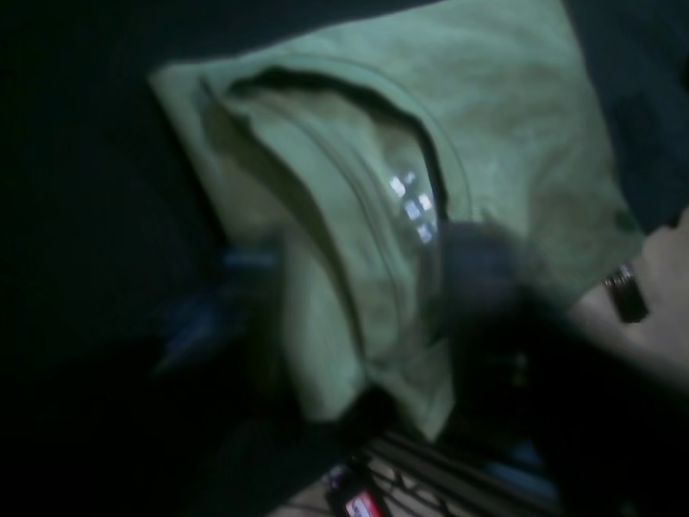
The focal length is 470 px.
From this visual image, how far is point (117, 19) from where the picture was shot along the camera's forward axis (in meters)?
0.20

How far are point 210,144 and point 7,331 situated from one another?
104 millimetres

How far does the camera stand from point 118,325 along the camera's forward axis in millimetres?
189

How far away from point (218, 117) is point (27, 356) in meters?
0.12

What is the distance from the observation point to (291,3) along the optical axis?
0.23 m

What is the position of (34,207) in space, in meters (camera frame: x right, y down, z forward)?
(-0.117, -0.019, 0.185)

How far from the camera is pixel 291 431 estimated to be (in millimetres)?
213

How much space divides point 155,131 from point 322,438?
0.15 metres

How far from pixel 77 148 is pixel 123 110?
0.02 meters

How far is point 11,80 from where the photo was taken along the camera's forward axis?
18.9 cm

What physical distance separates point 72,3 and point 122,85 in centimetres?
3.7

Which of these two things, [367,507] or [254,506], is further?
[367,507]

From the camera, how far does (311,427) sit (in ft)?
0.71

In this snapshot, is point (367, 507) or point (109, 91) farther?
point (367, 507)

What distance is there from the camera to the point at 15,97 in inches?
7.41

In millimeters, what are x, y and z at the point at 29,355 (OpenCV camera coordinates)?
(-115, 36, 178)

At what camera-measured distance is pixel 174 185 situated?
8.00 inches

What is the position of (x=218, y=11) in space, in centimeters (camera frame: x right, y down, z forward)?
(-5.6, -11.1, 21.9)

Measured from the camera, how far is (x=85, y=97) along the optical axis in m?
0.20

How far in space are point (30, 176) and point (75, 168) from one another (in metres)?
0.01
